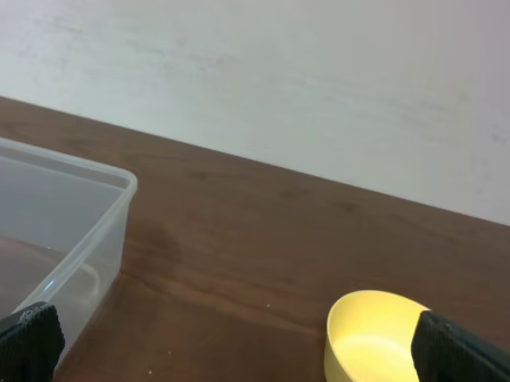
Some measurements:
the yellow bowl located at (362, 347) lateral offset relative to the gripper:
0.113 m to the right
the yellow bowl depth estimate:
0.320 m
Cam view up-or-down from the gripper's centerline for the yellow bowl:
Down
